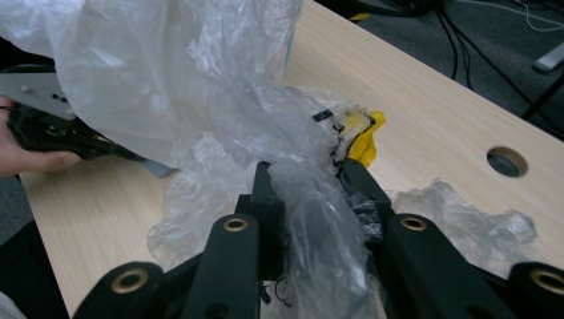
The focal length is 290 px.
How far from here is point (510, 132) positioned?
1.340 feet

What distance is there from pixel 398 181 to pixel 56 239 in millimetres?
426

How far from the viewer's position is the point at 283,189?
0.283ft

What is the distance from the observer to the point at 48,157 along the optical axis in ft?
1.01

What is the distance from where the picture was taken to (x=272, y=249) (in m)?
0.08

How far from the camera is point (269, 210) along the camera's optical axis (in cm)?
7.8

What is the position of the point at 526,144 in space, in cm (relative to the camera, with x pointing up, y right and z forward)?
(2.1, 33.8, 39.7)

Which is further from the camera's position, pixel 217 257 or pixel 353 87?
pixel 353 87

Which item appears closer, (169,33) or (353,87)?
(169,33)

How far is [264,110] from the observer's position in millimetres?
123

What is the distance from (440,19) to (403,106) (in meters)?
1.53

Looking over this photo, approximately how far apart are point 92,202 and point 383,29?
165.1cm

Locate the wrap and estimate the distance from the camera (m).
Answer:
(280, 126), 0.115 m

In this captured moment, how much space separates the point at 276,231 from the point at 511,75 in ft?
5.72

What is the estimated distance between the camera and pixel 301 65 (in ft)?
1.63

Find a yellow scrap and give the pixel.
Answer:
[365,137]

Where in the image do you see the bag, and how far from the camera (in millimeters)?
(121, 68), 212 millimeters

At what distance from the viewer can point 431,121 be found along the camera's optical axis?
424 mm

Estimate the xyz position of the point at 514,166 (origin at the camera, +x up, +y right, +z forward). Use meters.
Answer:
(-0.010, 0.308, 0.380)
